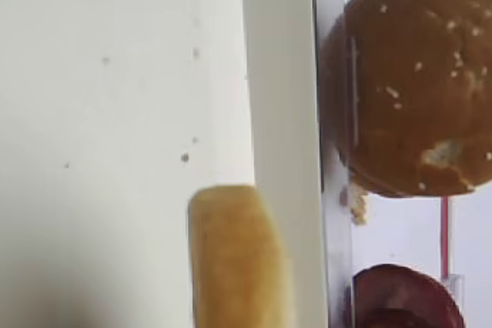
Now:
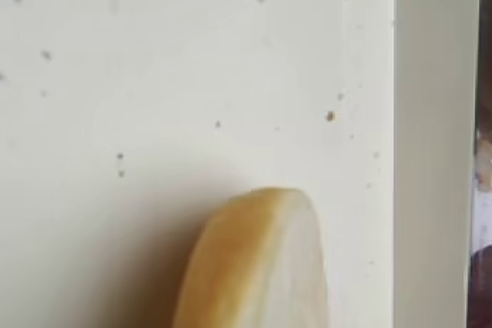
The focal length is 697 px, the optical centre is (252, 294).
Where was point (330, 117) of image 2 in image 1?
[185, 158]
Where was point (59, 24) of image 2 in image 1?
out of view
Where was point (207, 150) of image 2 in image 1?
[57, 187]
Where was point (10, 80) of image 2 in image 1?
out of view
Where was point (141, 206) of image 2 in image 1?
out of view
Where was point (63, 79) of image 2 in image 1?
out of view
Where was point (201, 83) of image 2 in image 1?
[48, 131]
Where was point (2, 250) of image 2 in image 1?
out of view
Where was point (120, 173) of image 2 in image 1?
out of view
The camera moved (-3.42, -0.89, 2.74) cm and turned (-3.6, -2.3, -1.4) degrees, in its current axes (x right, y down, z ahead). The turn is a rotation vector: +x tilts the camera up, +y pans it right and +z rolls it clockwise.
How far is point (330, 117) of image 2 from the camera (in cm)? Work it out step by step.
Match in image 1: (185, 158)
Lens distortion: small
Without the rotation = (185, 158) rotated by (3.6, 2.3, 1.4) degrees = (216, 111)
Parallax in x = 216 − 330 = -114 px
Pixels from centre = 216 − 252 = -36 px
Depth = (focal length × move right − pixels from centre × move ahead) / parallax = (697 × (-3.42) − (-36) × 2.74) / (-114) = (-2383.74 − (-98.64)) / (-114) = -2285.1 / (-114) = 20.0 cm
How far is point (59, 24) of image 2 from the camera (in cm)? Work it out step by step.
Match in image 1: out of view, so can't triangulate
Depth ≈ 12.9 cm
